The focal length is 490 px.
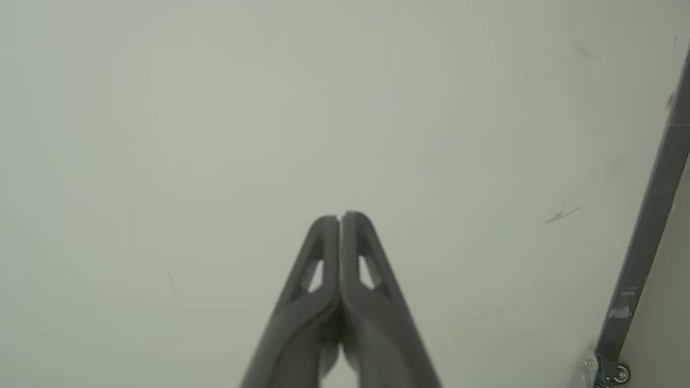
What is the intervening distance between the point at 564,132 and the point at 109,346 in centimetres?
93.8

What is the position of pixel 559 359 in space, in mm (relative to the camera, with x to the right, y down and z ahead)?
(436, 337, 979)

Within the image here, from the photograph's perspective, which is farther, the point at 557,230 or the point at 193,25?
the point at 557,230

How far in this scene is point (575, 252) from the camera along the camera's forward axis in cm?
88.0

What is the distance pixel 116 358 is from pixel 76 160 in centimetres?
44.0

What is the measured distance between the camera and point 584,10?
2.374ft

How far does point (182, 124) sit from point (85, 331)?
0.501 m

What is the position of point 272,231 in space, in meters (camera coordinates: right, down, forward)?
(-0.127, 0.066, 0.857)

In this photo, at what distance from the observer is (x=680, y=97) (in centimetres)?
77.2

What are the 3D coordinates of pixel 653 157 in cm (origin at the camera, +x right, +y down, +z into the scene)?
(49.4, -5.7, 81.2)

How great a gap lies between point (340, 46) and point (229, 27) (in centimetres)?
15.9

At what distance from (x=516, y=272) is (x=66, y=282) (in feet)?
2.776

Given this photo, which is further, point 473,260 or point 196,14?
point 473,260

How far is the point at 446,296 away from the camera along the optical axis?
3.005 ft

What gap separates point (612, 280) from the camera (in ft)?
2.969

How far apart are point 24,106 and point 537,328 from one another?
3.239 feet

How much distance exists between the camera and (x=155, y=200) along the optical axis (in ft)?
2.718

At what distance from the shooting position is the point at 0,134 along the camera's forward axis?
778mm

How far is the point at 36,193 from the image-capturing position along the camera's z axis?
32.27 inches

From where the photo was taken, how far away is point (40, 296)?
0.905 metres
